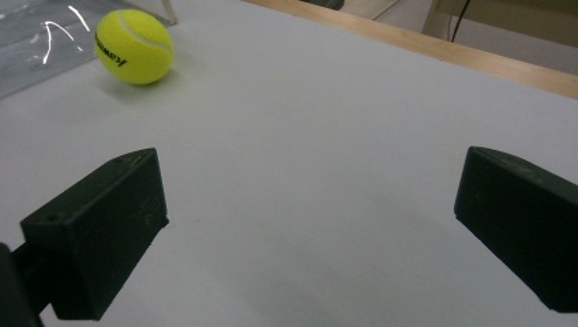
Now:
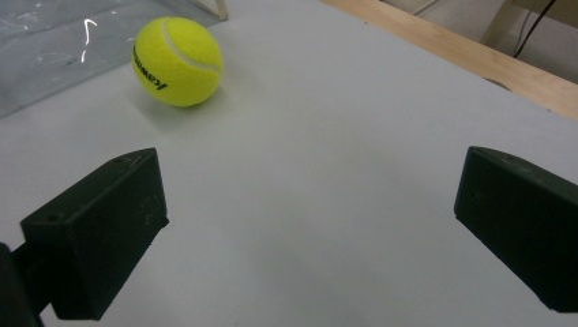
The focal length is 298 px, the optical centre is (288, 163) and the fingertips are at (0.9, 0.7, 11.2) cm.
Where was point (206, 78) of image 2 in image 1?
[159, 54]
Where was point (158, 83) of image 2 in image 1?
[119, 60]
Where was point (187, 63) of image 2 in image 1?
[141, 41]
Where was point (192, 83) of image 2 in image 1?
[148, 58]
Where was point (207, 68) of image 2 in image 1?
[159, 46]
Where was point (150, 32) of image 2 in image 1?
[108, 19]
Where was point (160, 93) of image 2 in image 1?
[121, 70]
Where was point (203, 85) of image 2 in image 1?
[158, 60]
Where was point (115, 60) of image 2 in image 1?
[79, 60]
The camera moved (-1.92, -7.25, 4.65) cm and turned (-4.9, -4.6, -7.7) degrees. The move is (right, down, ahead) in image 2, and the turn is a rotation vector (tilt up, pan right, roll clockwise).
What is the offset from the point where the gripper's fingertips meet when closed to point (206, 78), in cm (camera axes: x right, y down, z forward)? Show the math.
Match in image 1: (159, 54)
Lens distortion: small
Corrected for the turn = (159, 54) rotated by (4.9, 4.6, 7.7) degrees = (200, 13)
Shift in y = 13 - 78 = -65 px
Pixels from centre = 13 - 163 = -150 px
Depth = (focal length * move down - pixels from centre * move ahead) / shift = (298 * (-7.25) - (-150) * 4.65) / (-65) = (-2160.5 - (-697.5)) / (-65) = -1463 / (-65) = 22.5 cm
Right of the camera = (x - centre x) * depth / focal length = (206 - 288) * 22.5 / 298 = -6.2 cm
Down from the camera = (y - centre y) * depth / focal length = (78 - 163) * 22.5 / 298 = -6.4 cm
From the fingertips = (right, down, depth) - fingertips = (-6.2, -6.4, 22.5) - (0.9, 0.7, 11.2) = (-7.1, -7.1, 11.3) cm
Between the fingers? no
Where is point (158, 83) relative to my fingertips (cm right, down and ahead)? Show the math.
Match in image 1: (119, 60)
Lens distortion: small
Corrected for the turn = (119, 60) rotated by (4.9, 4.6, 7.7) degrees = (160, 15)
Shift in y = 15 - 83 = -68 px
Pixels from centre = 15 - 163 = -148 px
Depth = (focal length * move down - pixels from centre * move ahead) / shift = (298 * (-7.25) - (-148) * 4.65) / (-68) = (-2160.5 - (-688.2)) / (-68) = -1472.3 / (-68) = 21.7 cm
Right of the camera = (x - centre x) * depth / focal length = (158 - 288) * 21.7 / 298 = -9.5 cm
Down from the camera = (y - centre y) * depth / focal length = (83 - 163) * 21.7 / 298 = -5.8 cm
From the fingertips = (right, down, depth) - fingertips = (-9.5, -5.8, 21.7) - (0.9, 0.7, 11.2) = (-10.4, -6.5, 10.5) cm
Between the fingers? no
